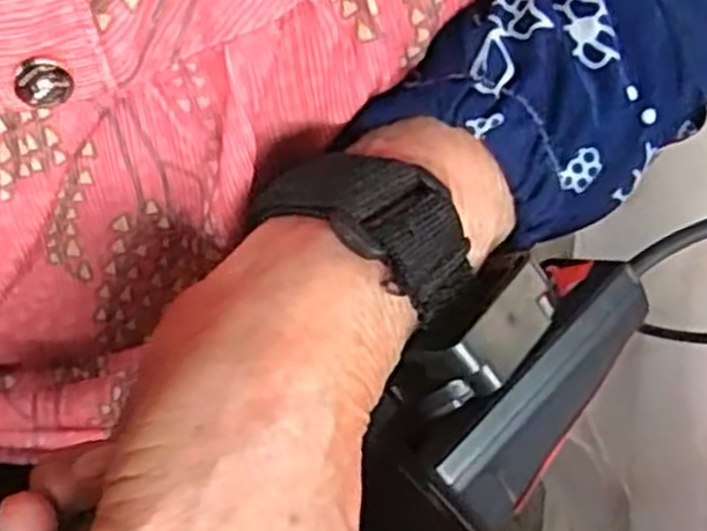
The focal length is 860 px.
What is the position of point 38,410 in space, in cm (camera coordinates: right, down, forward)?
(-11.0, 5.1, 30.1)

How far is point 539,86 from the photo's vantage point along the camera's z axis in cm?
20.8

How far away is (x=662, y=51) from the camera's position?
0.224 meters

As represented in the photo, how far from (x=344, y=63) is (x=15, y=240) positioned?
9.3cm

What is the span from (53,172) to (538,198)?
0.379 feet

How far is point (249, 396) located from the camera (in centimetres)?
16.6

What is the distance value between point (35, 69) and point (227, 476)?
0.311 feet

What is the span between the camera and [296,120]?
22.0cm

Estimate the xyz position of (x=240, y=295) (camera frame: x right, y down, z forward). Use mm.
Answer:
(-23, 6, 178)

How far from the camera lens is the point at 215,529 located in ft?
0.537

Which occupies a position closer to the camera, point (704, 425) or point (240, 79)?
point (240, 79)

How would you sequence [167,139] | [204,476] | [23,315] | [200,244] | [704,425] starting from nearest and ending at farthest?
1. [204,476]
2. [167,139]
3. [200,244]
4. [23,315]
5. [704,425]

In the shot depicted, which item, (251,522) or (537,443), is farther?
(537,443)

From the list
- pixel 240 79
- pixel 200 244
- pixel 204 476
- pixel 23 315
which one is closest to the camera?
pixel 204 476

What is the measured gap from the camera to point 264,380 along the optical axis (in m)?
0.166

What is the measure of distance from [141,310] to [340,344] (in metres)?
0.101

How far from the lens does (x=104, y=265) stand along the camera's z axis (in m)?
0.249

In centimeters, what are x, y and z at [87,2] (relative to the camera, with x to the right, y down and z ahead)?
(-5.6, -5.5, 18.0)

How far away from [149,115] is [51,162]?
1.00 inches

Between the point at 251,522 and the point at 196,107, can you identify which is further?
the point at 196,107

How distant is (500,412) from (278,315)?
0.185ft

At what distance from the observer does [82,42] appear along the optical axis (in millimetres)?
184

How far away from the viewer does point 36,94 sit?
188 mm
